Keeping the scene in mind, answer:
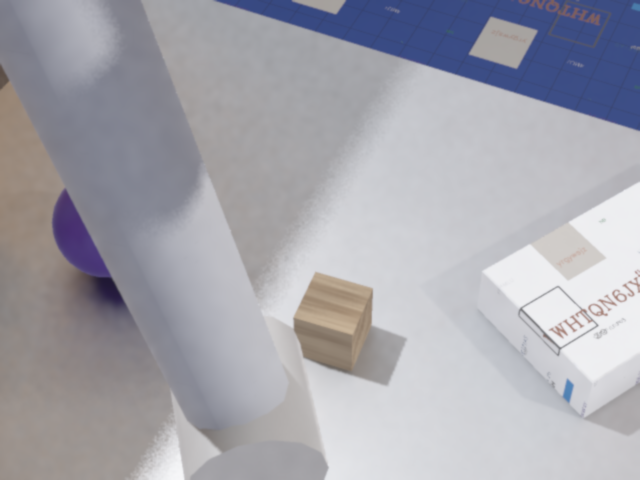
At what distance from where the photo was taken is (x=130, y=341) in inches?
31.40

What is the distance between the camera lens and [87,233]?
2.567 ft

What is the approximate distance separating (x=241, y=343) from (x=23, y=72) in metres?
0.155

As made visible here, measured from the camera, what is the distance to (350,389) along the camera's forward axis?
0.774 meters

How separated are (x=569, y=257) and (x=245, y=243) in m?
0.203

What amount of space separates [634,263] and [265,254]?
22.6cm

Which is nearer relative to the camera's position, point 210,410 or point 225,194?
point 210,410

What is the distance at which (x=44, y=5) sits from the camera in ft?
1.163

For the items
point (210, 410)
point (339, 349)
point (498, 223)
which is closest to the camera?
point (210, 410)

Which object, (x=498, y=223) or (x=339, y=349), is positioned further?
(x=498, y=223)

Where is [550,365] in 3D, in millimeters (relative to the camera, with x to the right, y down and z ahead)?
(132, 72, 765)

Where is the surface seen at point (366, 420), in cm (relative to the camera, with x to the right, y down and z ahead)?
(2.7, 10.3, 76.1)

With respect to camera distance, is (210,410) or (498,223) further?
(498,223)

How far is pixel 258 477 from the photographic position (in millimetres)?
541

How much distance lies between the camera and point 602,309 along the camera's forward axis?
0.765 meters

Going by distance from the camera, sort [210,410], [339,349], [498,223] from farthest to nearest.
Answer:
[498,223] > [339,349] > [210,410]

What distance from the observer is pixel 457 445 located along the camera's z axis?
0.750 m

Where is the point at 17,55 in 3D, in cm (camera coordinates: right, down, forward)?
(-8.4, -5.1, 37.1)

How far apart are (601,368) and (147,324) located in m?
0.343

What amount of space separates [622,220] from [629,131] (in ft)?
0.399

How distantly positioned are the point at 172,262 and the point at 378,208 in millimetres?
431

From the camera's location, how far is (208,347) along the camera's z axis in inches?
19.04

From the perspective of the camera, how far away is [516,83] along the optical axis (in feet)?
6.857
